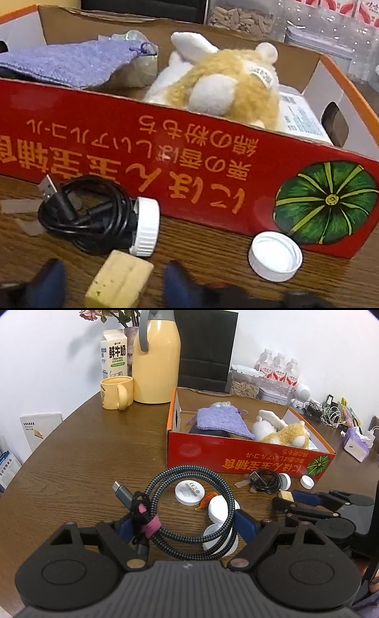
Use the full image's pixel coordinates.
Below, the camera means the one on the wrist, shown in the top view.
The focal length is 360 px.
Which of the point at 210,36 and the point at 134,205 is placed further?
the point at 210,36

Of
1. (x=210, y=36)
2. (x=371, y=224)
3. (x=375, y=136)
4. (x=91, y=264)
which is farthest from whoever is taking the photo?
(x=210, y=36)

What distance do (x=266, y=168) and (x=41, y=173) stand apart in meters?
0.129

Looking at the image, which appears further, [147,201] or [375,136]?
[375,136]

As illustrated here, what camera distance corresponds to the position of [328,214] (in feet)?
0.626

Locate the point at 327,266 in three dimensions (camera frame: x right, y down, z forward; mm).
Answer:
(85, 65, 201)

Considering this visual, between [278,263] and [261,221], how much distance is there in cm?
2.6

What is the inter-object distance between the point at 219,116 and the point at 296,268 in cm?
8.9

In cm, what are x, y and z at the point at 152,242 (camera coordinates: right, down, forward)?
(-1.7, 4.2, 16.7)

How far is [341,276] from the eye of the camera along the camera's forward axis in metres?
0.197

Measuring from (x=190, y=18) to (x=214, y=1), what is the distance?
4.7 centimetres

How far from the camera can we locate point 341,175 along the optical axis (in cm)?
17.7

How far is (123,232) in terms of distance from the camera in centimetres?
17.2

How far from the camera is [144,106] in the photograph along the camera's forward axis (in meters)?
0.171

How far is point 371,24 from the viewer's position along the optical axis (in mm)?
536

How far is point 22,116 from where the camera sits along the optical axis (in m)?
0.183

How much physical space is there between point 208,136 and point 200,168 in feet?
0.064

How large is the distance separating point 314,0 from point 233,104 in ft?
1.573

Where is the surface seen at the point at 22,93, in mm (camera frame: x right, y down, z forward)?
(-86, -33, 175)

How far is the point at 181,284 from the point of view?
0.351ft

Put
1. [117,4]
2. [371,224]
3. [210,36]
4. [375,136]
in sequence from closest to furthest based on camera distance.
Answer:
1. [371,224]
2. [375,136]
3. [210,36]
4. [117,4]

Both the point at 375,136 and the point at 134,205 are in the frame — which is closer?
the point at 134,205

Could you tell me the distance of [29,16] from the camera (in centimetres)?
35.3
